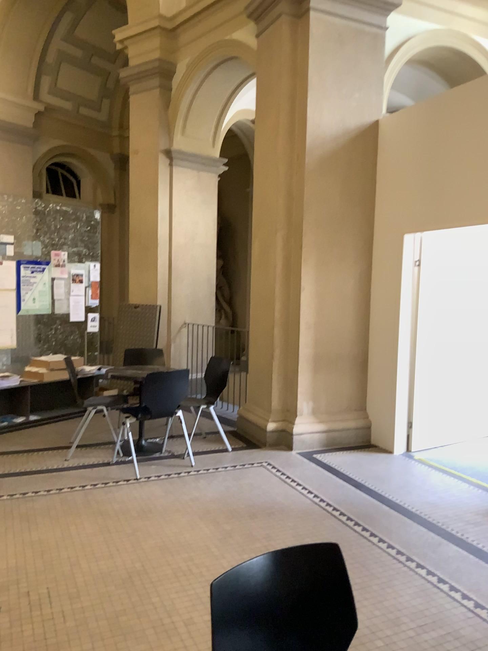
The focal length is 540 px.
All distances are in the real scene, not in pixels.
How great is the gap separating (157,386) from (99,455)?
2.92 feet

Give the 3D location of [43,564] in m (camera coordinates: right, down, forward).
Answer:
(-1.05, 1.26, 2.82)

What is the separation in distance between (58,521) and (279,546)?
4.48ft

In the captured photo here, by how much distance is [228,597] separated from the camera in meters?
1.27

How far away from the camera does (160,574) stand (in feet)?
9.02

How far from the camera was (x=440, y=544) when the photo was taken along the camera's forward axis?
10.4ft

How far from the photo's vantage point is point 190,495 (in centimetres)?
379

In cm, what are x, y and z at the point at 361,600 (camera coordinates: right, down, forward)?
(55, 132, 257)

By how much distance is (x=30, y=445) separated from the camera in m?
4.72

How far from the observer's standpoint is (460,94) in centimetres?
422

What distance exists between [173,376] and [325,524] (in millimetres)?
1587

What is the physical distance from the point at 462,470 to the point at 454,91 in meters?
3.01

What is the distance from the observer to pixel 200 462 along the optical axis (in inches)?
177

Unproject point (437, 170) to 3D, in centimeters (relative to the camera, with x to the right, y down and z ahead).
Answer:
(158, -126, 445)

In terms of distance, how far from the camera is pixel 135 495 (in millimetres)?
3748

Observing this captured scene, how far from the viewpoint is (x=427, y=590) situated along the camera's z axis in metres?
2.67
